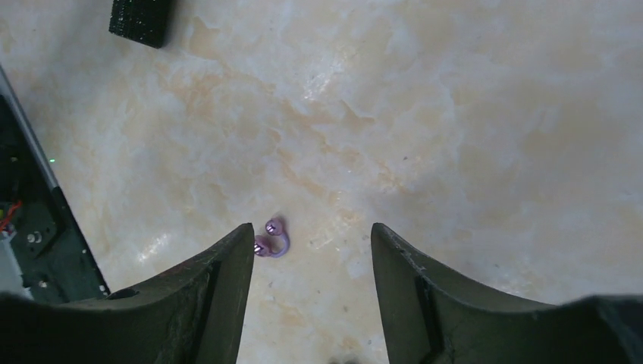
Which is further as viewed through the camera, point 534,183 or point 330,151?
point 330,151

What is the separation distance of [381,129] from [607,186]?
12.3cm

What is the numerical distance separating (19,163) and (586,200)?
0.519m

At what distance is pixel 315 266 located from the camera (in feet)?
0.777

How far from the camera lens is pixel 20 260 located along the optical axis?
1.268ft

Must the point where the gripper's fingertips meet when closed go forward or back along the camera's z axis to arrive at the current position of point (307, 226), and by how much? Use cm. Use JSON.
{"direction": "forward", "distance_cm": 8.9}

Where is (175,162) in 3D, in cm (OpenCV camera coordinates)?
(-12.8, -1.9, 28.7)

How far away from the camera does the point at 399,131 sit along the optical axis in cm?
20.8

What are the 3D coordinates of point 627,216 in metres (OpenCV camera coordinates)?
(0.155, 0.016, 0.164)

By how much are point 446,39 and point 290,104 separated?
0.110 meters

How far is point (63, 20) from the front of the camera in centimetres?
34.2

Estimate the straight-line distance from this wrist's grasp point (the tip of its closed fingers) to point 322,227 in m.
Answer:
0.085

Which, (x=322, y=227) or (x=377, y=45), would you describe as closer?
(x=377, y=45)

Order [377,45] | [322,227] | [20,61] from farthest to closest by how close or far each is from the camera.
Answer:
1. [20,61]
2. [322,227]
3. [377,45]

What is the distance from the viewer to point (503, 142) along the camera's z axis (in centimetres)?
18.5

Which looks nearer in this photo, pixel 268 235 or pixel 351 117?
pixel 351 117

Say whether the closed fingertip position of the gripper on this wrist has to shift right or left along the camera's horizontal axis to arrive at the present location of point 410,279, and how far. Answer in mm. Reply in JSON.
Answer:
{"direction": "right", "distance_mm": 28}

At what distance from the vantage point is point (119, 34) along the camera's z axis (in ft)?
0.841

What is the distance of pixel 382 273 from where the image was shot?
12.4 cm

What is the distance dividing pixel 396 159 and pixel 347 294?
99 millimetres

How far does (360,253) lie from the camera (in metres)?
0.223

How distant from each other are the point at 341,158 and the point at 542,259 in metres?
0.132

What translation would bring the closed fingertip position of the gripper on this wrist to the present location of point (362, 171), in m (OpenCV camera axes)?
(0.031, -0.029, 0.070)

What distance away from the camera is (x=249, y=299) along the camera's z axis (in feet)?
0.861

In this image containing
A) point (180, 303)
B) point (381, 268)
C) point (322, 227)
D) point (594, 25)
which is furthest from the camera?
point (322, 227)

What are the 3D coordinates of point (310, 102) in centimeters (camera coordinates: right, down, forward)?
(-0.8, -5.8, 23.1)

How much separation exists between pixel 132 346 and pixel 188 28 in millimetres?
282
